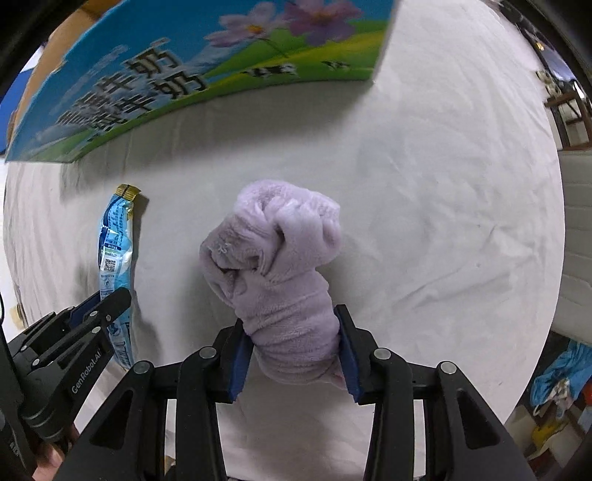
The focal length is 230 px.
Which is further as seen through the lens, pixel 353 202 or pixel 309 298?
pixel 353 202

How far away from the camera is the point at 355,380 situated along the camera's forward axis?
0.07 meters

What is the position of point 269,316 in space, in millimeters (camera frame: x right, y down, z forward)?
(-10, 25, 82)

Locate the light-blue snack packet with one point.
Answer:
[114,240]

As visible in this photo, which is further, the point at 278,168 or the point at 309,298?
the point at 278,168

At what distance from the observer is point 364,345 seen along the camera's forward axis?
0.258 feet

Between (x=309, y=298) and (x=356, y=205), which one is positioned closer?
(x=309, y=298)

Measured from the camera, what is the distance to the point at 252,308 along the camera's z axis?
0.08 m

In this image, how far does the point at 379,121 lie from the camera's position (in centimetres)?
13.0

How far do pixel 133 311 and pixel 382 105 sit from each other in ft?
0.83

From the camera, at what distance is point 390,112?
5.04 inches

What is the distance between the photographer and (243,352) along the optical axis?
0.264 ft

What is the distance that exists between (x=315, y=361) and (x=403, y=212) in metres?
0.10

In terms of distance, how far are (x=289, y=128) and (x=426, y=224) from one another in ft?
0.36

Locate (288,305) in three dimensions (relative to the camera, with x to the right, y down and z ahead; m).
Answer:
(-0.002, 0.020, 0.082)

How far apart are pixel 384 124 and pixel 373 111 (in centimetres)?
1.3

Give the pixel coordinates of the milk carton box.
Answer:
(184,73)

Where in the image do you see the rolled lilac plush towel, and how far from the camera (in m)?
[281, 267], 0.081 m

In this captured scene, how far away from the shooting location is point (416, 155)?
5.03 inches

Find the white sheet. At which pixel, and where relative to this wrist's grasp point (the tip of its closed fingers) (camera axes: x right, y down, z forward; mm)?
[444,203], offset (98, -68, -3)

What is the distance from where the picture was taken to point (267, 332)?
0.275ft
